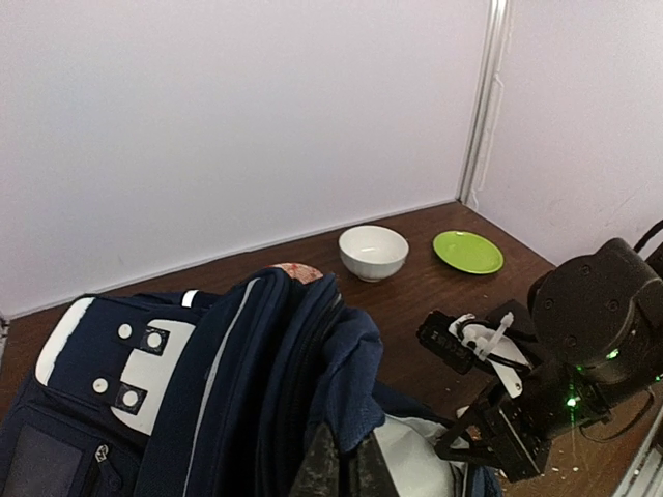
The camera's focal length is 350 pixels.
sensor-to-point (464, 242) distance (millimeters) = 736
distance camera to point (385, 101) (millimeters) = 683
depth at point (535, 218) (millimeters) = 799
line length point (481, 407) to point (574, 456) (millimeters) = 287
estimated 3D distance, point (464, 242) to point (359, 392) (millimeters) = 702
